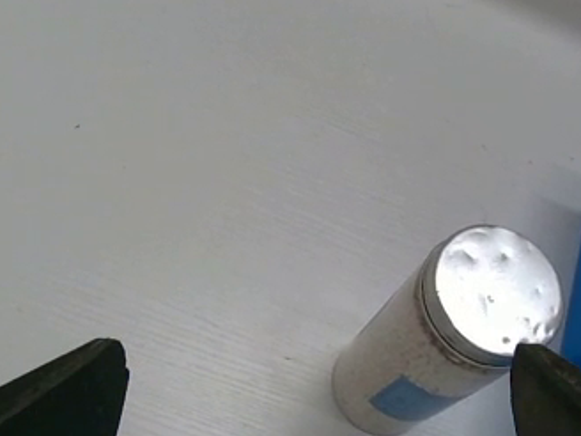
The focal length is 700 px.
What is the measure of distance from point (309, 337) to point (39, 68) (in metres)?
0.236

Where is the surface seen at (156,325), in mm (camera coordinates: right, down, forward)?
(-73, 60, 386)

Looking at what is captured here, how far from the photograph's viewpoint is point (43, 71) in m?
0.448

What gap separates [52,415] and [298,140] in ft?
1.181

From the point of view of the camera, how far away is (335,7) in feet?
1.718

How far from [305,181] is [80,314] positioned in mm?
159

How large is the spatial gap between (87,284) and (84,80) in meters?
0.138

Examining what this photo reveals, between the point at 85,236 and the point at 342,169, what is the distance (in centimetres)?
16.5

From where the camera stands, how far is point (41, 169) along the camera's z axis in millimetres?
417

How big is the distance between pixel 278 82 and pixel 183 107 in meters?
0.069

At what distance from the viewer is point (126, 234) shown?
0.408 metres

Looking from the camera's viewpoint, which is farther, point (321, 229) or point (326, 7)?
point (326, 7)

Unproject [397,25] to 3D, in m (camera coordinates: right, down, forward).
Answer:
(0.081, -0.143, 0.528)

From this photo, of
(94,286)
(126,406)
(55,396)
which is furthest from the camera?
(94,286)

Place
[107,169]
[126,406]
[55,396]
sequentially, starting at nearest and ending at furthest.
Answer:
[55,396] < [126,406] < [107,169]

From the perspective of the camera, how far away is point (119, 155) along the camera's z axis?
432 mm

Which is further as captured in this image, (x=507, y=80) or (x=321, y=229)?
(x=507, y=80)

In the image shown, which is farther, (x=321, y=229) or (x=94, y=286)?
(x=321, y=229)

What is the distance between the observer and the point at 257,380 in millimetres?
382

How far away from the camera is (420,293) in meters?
0.271

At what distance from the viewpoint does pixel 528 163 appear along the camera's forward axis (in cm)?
49.3

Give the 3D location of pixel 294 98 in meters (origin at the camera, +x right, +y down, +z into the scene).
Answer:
(0.004, -0.079, 0.477)

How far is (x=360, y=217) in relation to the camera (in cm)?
44.4
